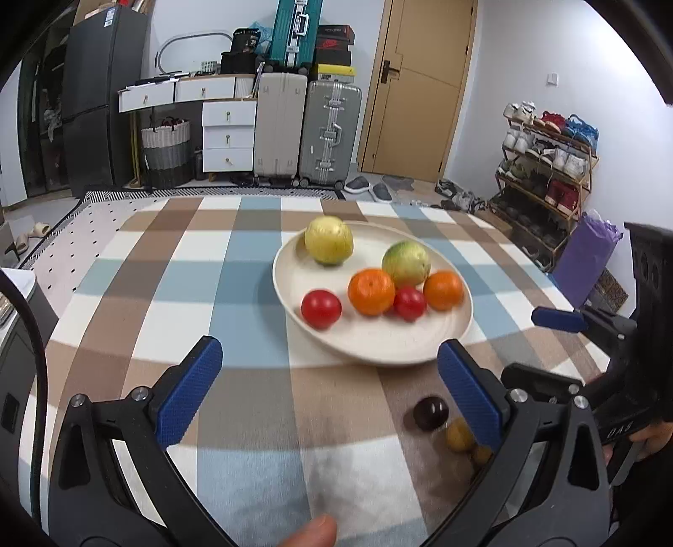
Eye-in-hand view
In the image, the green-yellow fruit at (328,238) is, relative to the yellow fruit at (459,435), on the left.
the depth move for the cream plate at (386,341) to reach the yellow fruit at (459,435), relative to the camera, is closer
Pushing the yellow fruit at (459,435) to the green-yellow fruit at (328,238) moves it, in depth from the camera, farther
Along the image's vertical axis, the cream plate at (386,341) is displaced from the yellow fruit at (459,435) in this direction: up.
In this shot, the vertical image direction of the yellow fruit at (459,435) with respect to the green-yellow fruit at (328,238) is down.
